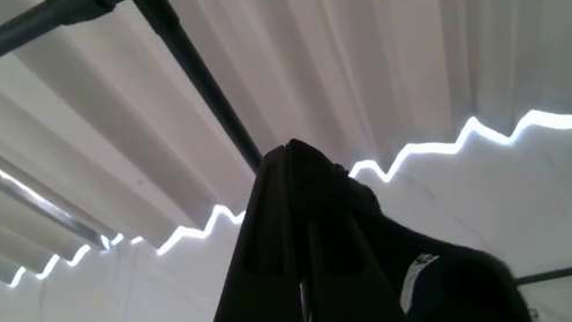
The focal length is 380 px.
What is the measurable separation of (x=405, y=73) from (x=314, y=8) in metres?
0.340

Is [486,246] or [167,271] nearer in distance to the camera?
[486,246]

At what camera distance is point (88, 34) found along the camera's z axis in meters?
0.828

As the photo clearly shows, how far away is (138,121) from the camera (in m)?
1.053

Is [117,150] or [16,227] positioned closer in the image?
[117,150]

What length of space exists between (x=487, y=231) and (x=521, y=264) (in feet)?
0.401

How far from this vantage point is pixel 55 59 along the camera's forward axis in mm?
857

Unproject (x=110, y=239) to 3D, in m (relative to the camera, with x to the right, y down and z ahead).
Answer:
(-0.755, 0.338, 1.554)

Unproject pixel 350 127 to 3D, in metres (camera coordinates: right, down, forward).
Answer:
(0.198, -0.104, 1.194)

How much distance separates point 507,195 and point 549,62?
0.394 meters

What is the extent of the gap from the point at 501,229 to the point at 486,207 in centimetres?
7.8

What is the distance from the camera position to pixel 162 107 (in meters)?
1.019

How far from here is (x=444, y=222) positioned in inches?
47.64

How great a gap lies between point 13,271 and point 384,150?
67.55 inches

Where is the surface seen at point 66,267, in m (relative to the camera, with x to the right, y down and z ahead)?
(-0.976, 0.473, 1.585)

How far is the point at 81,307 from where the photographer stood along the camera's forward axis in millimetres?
1450

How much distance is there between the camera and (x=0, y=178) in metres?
1.176

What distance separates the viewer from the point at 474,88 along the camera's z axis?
1155 mm

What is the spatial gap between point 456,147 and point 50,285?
5.681ft

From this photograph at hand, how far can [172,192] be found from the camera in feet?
4.245
